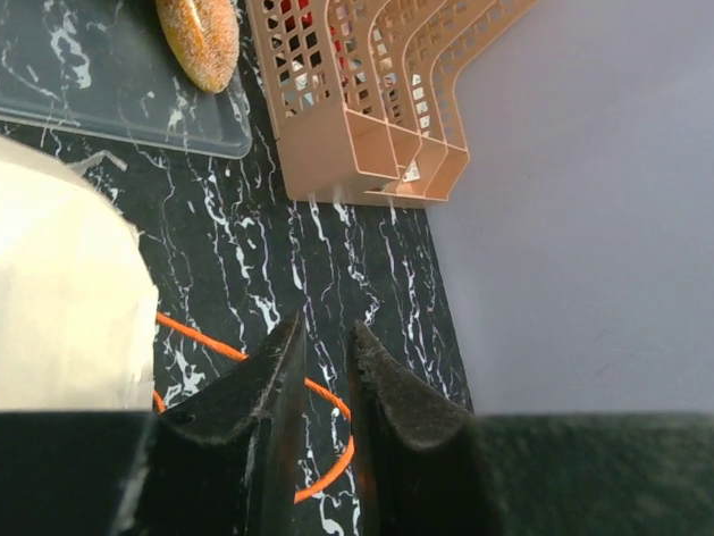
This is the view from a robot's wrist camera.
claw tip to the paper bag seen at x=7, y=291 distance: 11 cm
